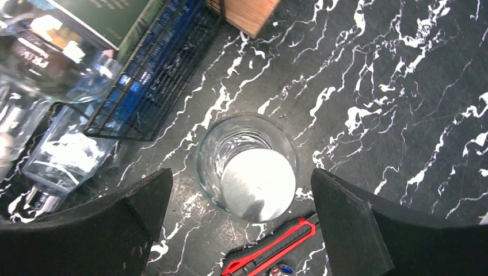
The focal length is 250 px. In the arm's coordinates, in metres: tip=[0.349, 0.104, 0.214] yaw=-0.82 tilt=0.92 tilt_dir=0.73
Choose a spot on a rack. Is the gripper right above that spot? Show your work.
Rack: at (129, 116)
Spot straight below the gripper: (241, 172)
Offset right in the picture ≈ -0.125 m
Offset up in the picture ≈ 0.055 m
Picture right, in the arm's axes = (cos(yaw), sin(yaw)) = (cos(-0.82), sin(-0.82)) = (0.682, -0.731)
Picture up, in the arm's axes = (-sin(yaw), cos(yaw)) = (0.731, 0.682)
Move = offset right × picture right + offset up × picture up = -0.125 × (0.682, -0.731) + 0.055 × (0.731, 0.682) = (-0.045, 0.129) m
New position = tip + move = (0.349, 0.104) + (-0.045, 0.129) = (0.304, 0.233) m
Length of the move = √((-0.045)² + 0.129²) = 0.137 m
Lined up (within 0.02 m)? 0.137 ≥ 0.02, so no
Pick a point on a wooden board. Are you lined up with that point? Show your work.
Wooden board: at (248, 12)
Spot straight below the gripper: (241, 172)
Offset right in the picture ≈ 0.016 m
Offset up in the picture ≈ 0.202 m
Picture right, in the arm's axes = (cos(yaw), sin(yaw)) = (cos(-0.82), sin(-0.82)) = (0.682, -0.731)
Picture up, in the arm's axes = (-sin(yaw), cos(yaw)) = (0.731, 0.682)
Move = offset right × picture right + offset up × picture up = 0.016 × (0.682, -0.731) + 0.202 × (0.731, 0.682) = (0.159, 0.126) m
New position = tip + move = (0.349, 0.104) + (0.159, 0.126) = (0.508, 0.230) m
Length of the move = √(0.159² + 0.126²) = 0.203 m
Lined up (within 0.02 m)? 0.203 ≥ 0.02, so no
